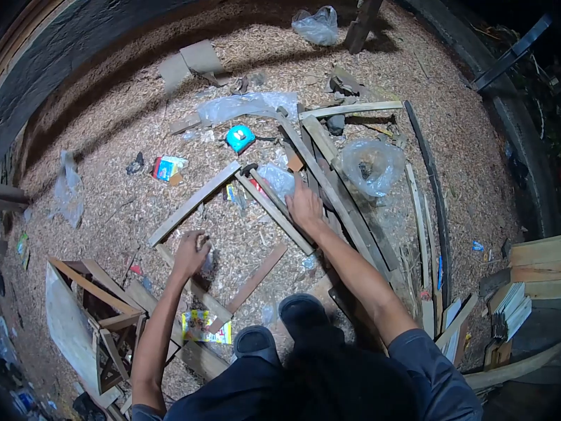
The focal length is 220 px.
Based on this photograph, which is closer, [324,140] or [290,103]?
[324,140]

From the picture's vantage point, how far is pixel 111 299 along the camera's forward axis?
1.405 ft

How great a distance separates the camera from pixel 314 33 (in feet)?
2.018

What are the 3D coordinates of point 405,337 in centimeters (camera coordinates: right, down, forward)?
(18.0, 18.2, 23.2)

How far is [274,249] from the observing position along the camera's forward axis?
598 millimetres

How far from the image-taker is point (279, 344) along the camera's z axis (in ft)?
1.776

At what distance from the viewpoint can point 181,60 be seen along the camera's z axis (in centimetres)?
58.3

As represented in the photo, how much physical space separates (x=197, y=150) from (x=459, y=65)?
6.145 feet

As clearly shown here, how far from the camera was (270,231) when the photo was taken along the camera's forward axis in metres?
0.606

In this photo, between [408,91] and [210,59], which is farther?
[408,91]

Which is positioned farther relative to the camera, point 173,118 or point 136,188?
point 173,118

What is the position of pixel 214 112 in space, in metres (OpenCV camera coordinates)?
(-0.218, -0.327, 0.644)

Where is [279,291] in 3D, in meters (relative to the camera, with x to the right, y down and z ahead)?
(-0.002, 0.228, 0.580)

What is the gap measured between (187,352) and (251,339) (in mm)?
216

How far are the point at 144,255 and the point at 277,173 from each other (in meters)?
0.476

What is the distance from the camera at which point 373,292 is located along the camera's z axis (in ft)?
1.063

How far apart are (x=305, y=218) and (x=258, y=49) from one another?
2.130 feet

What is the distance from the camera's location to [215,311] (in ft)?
1.721

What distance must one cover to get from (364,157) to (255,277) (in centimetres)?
50.1

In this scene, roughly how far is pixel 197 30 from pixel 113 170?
61.0 cm

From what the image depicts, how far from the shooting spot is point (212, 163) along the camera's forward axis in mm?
621
